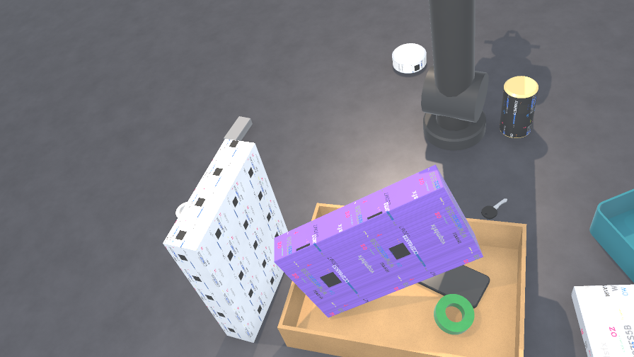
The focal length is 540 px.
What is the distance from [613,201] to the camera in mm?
951

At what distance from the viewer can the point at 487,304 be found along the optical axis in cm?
92.8

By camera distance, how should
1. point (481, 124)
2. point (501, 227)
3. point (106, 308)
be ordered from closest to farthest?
1. point (501, 227)
2. point (106, 308)
3. point (481, 124)

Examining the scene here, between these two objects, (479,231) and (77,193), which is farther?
(77,193)

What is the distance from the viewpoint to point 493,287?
3.101 ft

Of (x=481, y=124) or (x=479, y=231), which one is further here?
(x=481, y=124)

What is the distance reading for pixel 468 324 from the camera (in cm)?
89.0

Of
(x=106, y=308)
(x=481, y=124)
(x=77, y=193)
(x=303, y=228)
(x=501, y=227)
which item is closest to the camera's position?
(x=303, y=228)

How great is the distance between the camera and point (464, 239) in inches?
33.19

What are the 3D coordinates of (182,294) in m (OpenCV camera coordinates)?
(-0.262, 0.225, 1.052)

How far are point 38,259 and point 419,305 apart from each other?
81.7 cm

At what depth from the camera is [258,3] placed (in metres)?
1.703

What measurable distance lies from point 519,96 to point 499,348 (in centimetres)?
49.0

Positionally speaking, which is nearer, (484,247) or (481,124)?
(484,247)

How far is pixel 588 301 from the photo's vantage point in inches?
34.36

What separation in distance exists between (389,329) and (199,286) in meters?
0.333

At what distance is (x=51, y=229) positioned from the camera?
1.227 metres

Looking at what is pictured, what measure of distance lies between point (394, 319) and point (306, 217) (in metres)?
0.291

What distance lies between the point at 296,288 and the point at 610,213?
0.582m

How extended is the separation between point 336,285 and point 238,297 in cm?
16.1

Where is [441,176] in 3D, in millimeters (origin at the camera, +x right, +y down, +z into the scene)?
(185, -3, 807)

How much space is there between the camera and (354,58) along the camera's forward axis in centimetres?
143.7

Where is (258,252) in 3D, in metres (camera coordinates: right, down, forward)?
(-0.100, 0.126, 0.923)
